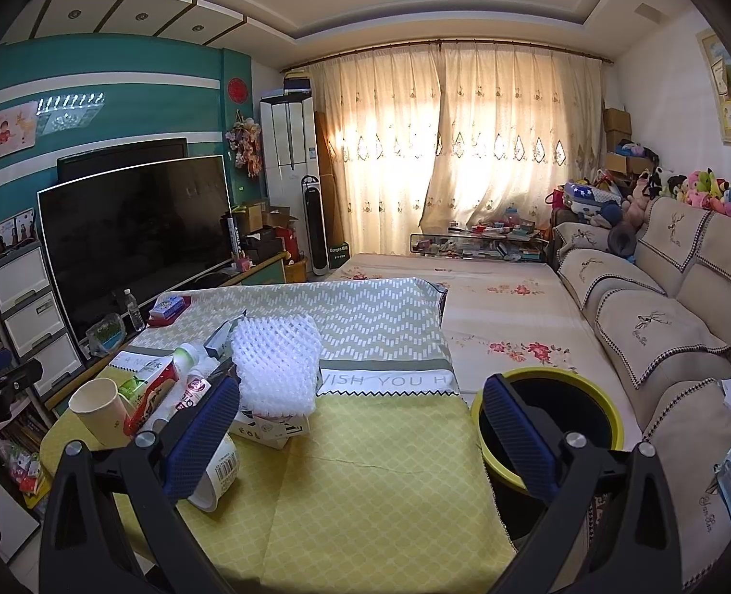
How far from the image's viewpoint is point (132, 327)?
121.9 centimetres

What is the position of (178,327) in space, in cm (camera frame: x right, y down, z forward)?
(-37.7, 6.3, 51.0)

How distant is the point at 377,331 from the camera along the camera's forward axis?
0.47 meters

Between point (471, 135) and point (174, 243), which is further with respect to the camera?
point (471, 135)

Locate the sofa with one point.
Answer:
(662, 327)

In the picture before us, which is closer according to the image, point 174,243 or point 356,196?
point 174,243

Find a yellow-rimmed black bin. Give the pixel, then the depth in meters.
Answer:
(585,394), 0.342 meters

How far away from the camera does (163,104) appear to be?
4.687ft

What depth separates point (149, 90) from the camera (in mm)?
1272

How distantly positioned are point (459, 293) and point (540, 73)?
2.30m

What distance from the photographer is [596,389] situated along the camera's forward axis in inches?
12.84

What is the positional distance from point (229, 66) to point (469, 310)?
9.300 ft

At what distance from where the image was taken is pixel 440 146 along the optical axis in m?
2.47

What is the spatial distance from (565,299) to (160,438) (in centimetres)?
203.7

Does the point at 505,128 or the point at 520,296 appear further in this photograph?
the point at 505,128

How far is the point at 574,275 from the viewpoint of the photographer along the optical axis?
59.12 inches

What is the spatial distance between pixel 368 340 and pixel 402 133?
2.66 metres

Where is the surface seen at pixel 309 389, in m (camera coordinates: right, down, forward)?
(-0.046, 0.076, 0.232)

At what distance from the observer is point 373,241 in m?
3.04
